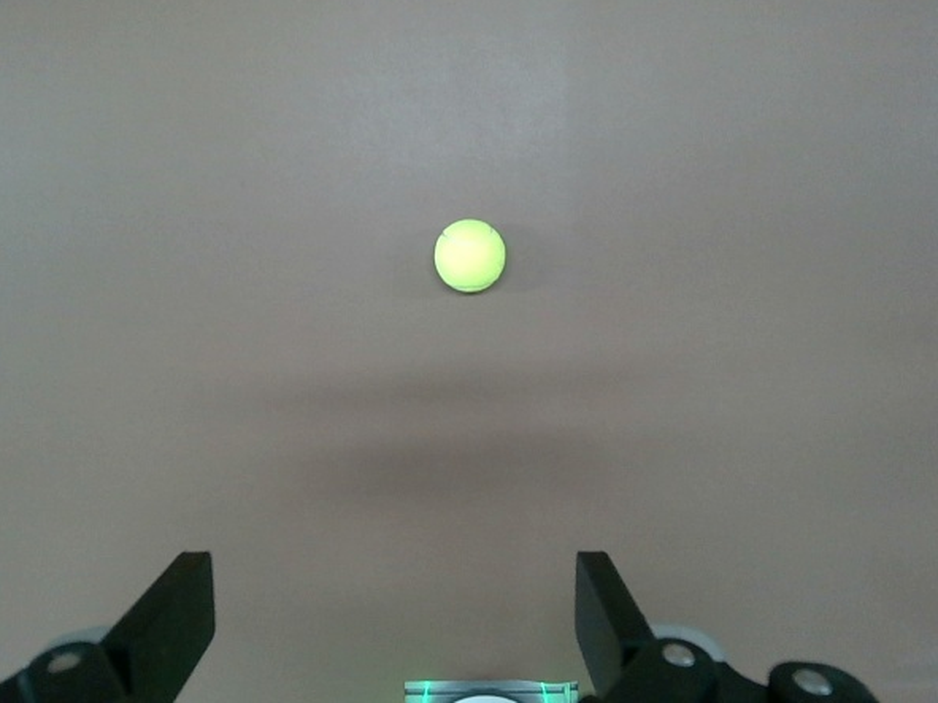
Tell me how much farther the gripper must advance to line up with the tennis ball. About 401mm.
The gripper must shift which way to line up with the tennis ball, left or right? Right.
